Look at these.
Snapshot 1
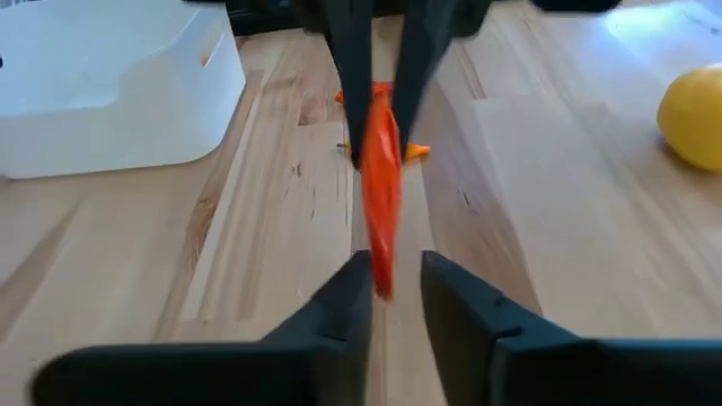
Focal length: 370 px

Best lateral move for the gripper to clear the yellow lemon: left.
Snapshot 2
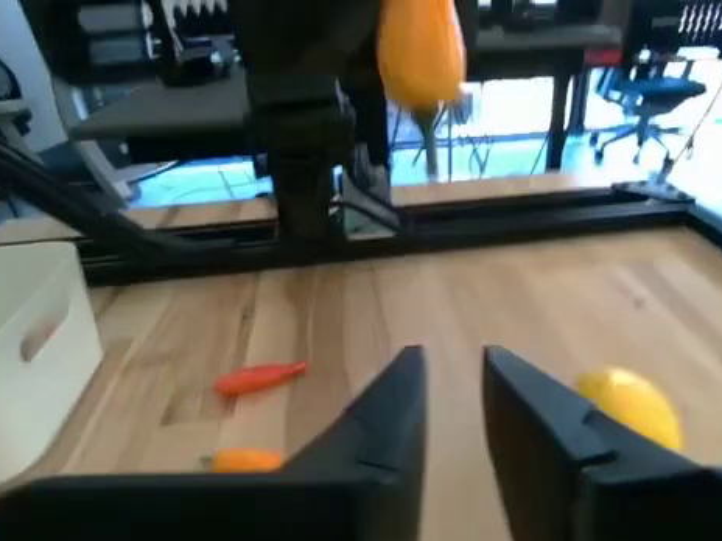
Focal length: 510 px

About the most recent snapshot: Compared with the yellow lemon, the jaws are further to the left in the image.
